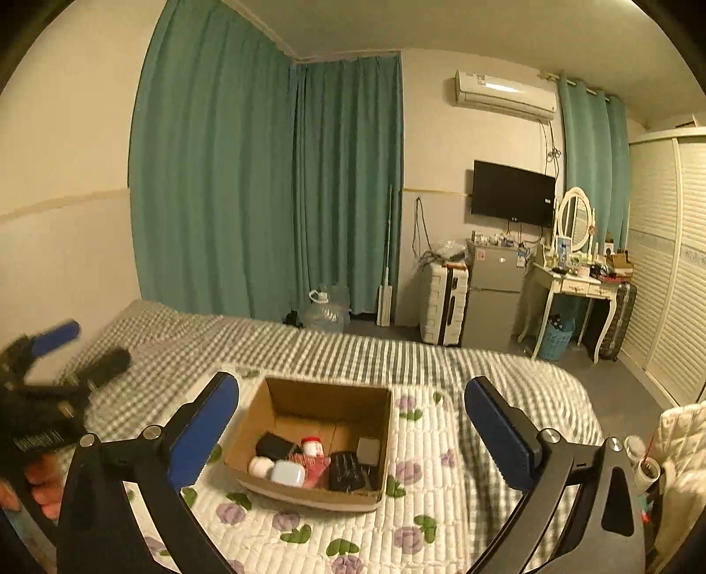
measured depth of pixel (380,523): 289 millimetres
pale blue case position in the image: (288,475)
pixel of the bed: (353,353)
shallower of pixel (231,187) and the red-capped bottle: the red-capped bottle
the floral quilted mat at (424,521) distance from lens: 275 millimetres
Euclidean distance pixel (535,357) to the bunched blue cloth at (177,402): not in view
